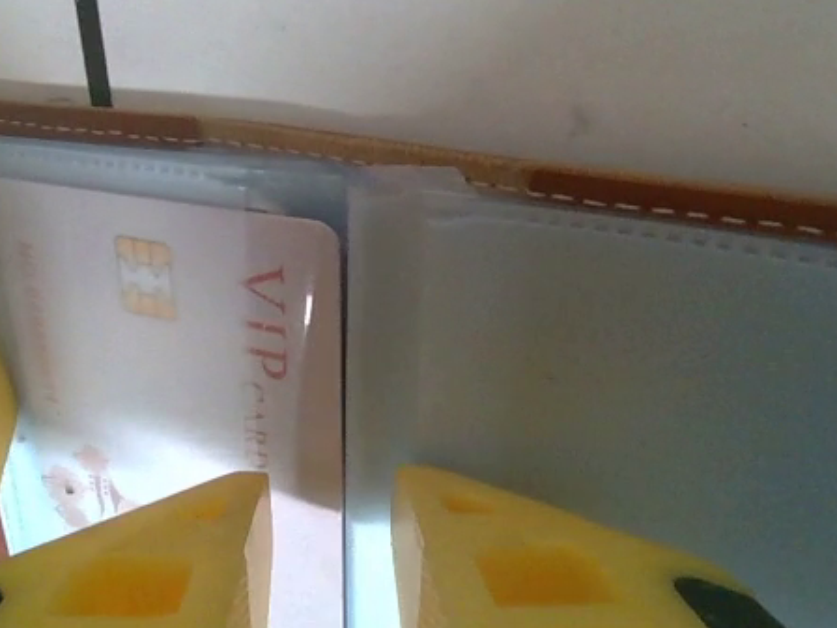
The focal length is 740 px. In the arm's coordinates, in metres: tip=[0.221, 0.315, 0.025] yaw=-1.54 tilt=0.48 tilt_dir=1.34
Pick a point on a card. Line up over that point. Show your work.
Card: pixel (176, 342)
Going straight down, the gripper lands at: (360, 468)
Offset right in the picture ≈ -0.028 m
Offset up in the picture ≈ 0.014 m
Picture right, in the arm's axes = (cos(yaw), sin(yaw)) = (cos(-1.54), sin(-1.54)) = (0.031, -1.000)
Picture up, in the arm's axes = (-sin(yaw), cos(yaw)) = (1.000, 0.031)
Move = offset right * picture right + offset up * picture up = -0.028 * (0.031, -1.000) + 0.014 * (1.000, 0.031) = (0.013, 0.028) m
New position = tip + move = (0.221, 0.315) + (0.013, 0.028) = (0.234, 0.343) m
Length of the move = sqrt(0.013^2 + 0.028^2) = 0.031 m
Lined up to begin with (within 0.02 m)? 0.031 >= 0.02, so no
